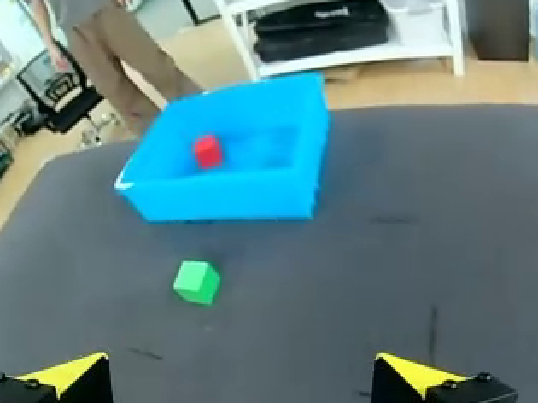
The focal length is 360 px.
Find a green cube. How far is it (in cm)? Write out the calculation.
Location: (197, 282)
Edge pixels: (176, 276), (219, 287)
Apparent size = √((219 − 176)² + (287 − 276)²) = 44 px
Actual size ≈ 4.3 cm
Depth = focal length × actual size ÷ apparent size = 360 × 4.3 ÷ 44 = 35.2 cm
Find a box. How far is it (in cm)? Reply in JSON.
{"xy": [224, 200], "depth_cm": 37.2}
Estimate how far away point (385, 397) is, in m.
0.099
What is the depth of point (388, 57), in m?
1.540
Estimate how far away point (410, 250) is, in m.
0.300
